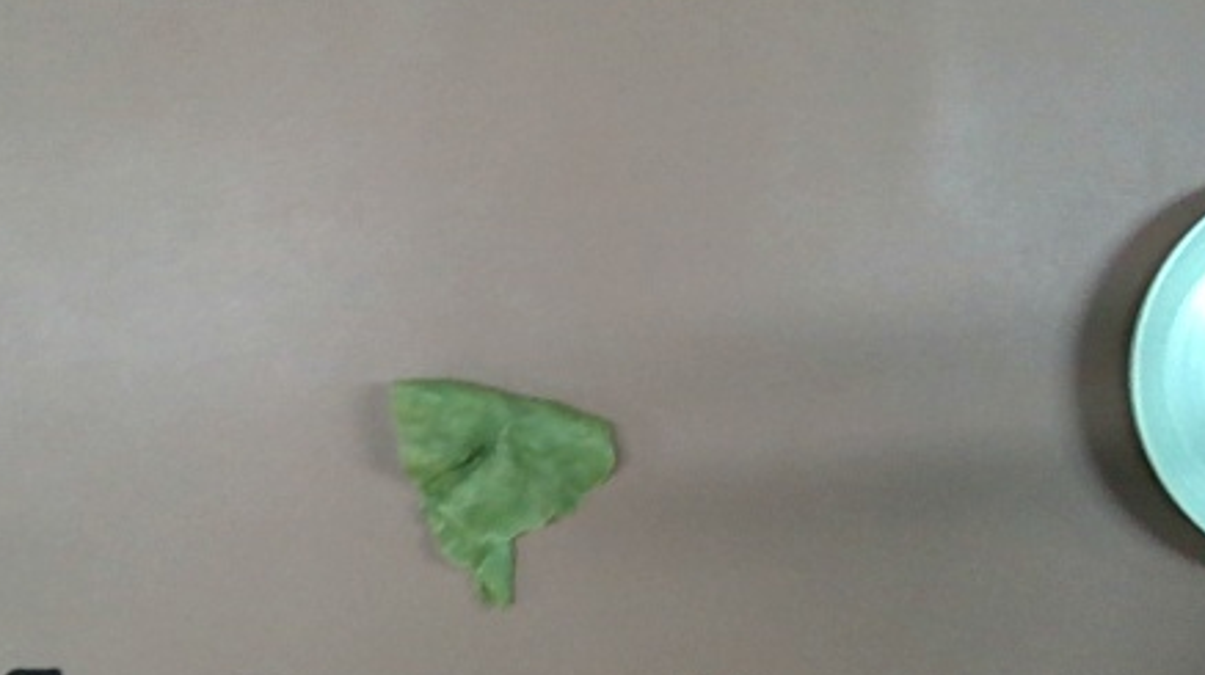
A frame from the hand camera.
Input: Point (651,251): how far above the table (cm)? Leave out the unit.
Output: 0.0
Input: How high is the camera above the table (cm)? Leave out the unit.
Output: 53.6
